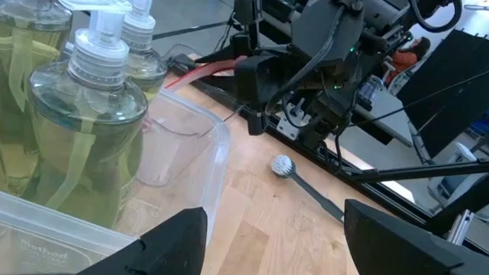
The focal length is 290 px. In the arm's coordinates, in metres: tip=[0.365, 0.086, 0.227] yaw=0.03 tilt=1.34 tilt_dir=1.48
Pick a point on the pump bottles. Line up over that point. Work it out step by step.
Pump bottles: at (95, 114)
Going straight down, the gripper lands: below the picture
Offset right in the picture ~ -0.086 m
Offset up in the picture ~ 0.058 m
Picture right, in the arm's axes = (cos(yaw), sin(yaw)) = (cos(0.03), sin(0.03)) = (1.000, 0.030)
Picture up, in the arm's axes = (-sin(yaw), cos(yaw)) = (-0.030, 1.000)
Move = offset right * picture right + offset up * picture up = -0.086 * (1.000, 0.030) + 0.058 * (-0.030, 1.000) = (-0.088, 0.055) m
Goal = tip + move = (0.365, 0.086) + (-0.088, 0.055) = (0.277, 0.141) m
Distance to move = sqrt((-0.088)**2 + 0.055**2) = 0.104 m
Lined up already (within 0.02 m)? 0.104 >= 0.02, so no
